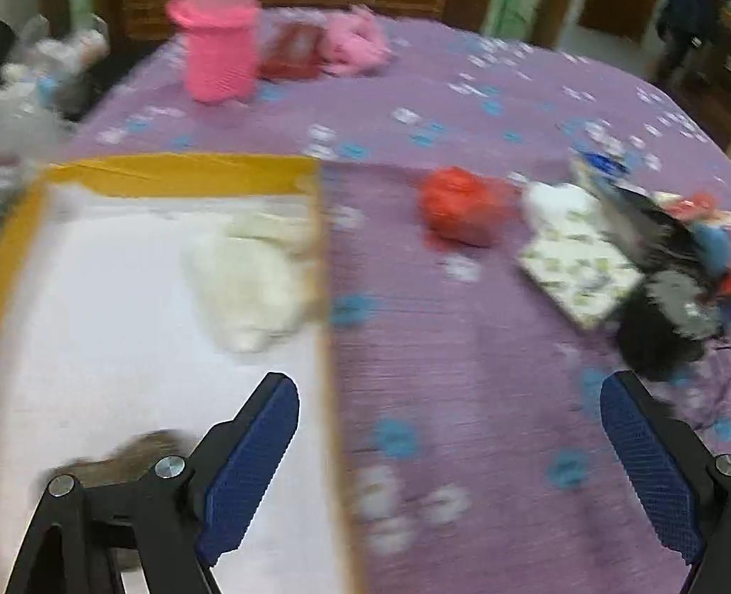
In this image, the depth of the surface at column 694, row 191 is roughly 441mm.
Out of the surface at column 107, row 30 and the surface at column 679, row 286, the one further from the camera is the surface at column 107, row 30.
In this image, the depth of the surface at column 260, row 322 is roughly 277mm.
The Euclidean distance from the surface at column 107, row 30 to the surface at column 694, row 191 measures 1592mm.
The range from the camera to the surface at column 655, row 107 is 628mm.
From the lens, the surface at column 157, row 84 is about 508mm away.
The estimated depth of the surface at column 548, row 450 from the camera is 233mm.
